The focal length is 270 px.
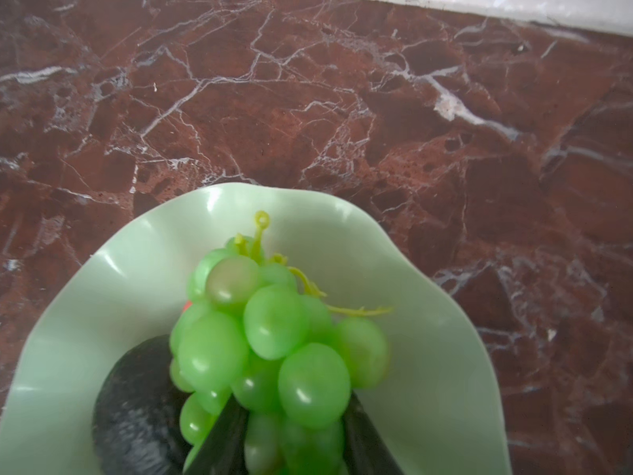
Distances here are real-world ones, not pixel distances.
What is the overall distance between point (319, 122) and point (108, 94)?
0.759 ft

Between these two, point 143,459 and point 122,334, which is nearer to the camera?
point 143,459

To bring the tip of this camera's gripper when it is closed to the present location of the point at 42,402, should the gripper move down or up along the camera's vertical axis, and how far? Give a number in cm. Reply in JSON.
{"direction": "down", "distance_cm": 2.9}

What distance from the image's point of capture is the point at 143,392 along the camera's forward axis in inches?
4.66

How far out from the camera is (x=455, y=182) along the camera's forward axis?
0.208 metres

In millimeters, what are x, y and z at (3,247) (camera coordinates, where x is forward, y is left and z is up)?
(215, 286, -8)

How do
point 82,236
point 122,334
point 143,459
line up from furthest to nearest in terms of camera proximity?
point 82,236, point 122,334, point 143,459

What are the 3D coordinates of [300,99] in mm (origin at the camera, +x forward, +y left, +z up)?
(243, 15, 117)

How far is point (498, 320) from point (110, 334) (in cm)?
23.4

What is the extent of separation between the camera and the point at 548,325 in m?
0.175

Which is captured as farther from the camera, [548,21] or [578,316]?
[548,21]

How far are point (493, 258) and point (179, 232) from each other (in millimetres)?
200

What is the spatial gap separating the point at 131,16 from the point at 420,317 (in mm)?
429

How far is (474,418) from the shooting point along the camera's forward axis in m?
0.110

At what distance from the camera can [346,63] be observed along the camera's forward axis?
25.2 cm

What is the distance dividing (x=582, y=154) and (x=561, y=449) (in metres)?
0.177

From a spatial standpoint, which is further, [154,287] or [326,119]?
[326,119]

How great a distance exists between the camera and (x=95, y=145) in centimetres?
24.4

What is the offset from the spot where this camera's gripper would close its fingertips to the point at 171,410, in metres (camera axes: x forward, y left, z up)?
(0.023, 0.056, -0.024)

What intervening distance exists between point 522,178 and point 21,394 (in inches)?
12.92

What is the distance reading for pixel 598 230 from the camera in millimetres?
192

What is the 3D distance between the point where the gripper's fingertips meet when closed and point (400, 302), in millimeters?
66

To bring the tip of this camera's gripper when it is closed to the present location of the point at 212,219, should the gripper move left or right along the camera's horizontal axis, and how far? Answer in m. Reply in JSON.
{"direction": "left", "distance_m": 0.051}

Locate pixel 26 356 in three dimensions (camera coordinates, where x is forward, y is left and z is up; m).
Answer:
(0.121, 0.147, -0.056)

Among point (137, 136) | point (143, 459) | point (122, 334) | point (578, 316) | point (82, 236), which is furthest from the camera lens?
point (137, 136)

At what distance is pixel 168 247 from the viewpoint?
5.94 inches

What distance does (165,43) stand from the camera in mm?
282
